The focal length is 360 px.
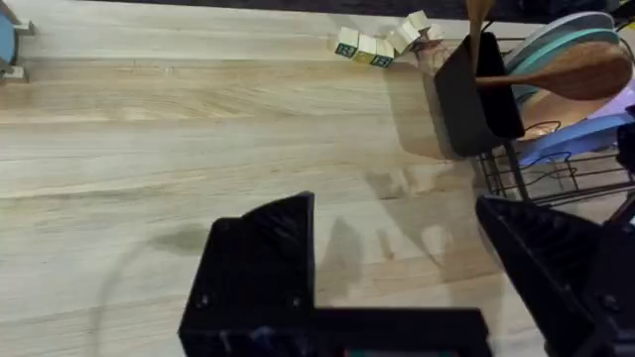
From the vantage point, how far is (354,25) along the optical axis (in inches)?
24.18

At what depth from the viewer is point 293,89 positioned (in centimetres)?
55.4

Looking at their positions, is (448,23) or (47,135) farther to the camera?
(448,23)

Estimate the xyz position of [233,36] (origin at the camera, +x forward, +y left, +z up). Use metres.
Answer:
(0.552, 0.124, 0.223)

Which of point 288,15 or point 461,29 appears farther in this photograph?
point 461,29

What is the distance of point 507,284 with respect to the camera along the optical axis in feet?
1.859

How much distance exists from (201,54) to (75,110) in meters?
0.184

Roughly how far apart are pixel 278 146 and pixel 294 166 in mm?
37

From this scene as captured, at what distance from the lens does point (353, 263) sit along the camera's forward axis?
1.677 feet

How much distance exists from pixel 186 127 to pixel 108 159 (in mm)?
104

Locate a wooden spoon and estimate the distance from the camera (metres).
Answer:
(574, 72), 0.412 metres

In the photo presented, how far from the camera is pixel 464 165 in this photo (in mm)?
600

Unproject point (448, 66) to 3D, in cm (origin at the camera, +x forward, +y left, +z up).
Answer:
(53.7, -19.9, 17.1)

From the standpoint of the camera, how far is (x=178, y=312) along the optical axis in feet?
1.442

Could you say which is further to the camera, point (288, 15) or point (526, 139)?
point (526, 139)

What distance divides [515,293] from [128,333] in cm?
55.2

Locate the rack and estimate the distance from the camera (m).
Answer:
[537, 178], 0.629 m

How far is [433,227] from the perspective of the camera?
0.557m

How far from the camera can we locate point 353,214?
20.83 inches
